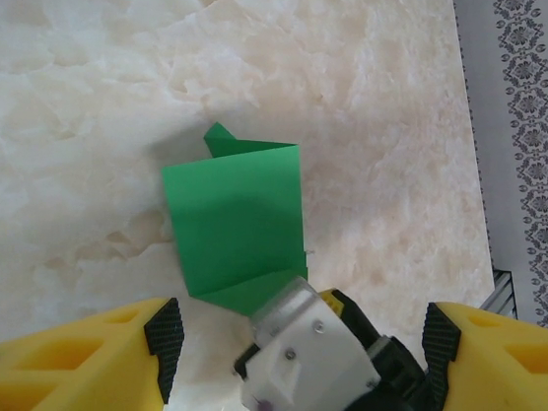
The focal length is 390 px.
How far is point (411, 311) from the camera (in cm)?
49.2
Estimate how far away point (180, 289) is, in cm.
27.8
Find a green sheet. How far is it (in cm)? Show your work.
Location: (235, 201)
Edges: (173, 224), (300, 215)
Size in pixels = sqrt((300 - 173)^2 + (224 - 215)^2) = 127 px
Physical size: about 9.3 cm
Depth = focal length * physical size / size in pixels = 390 * 9.3 / 127 = 28.6 cm
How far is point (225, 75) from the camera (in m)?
0.318
